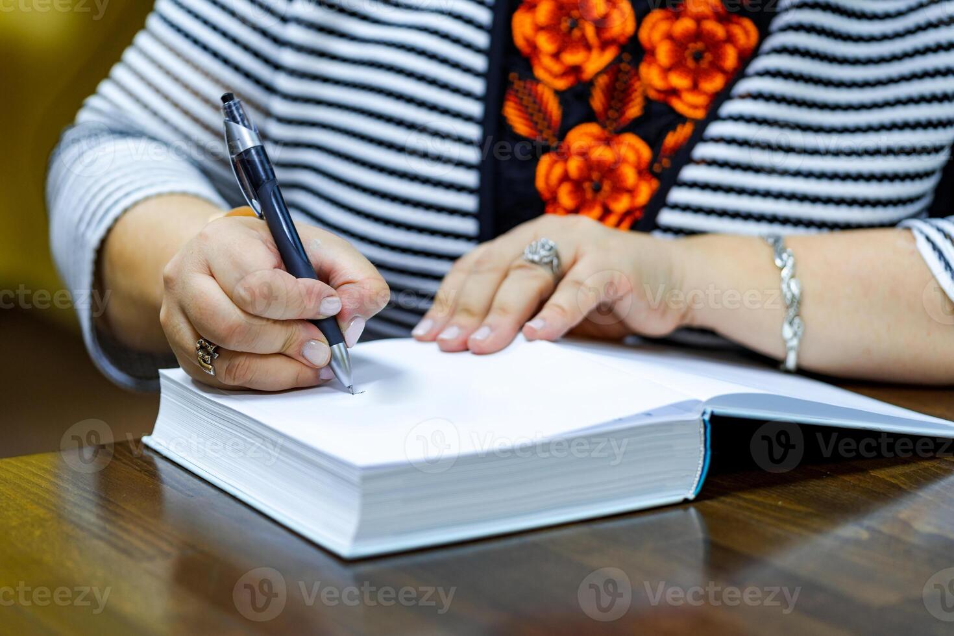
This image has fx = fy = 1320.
(1) Please report the distance between the lens and the pen clip.
Solution: I'd estimate 20.3 inches.
(2) Estimate how far from the lens the pen at (277, 215) is.
Solution: The depth is 19.9 inches.
(3) From the camera, how far is the silver bracelet?
Solution: Estimated at 24.7 inches.
(4) Looking at this photo, would you say the spot at (742, 263) is nearer to the camera than the spot at (875, 446)? (yes/no)
Solution: no
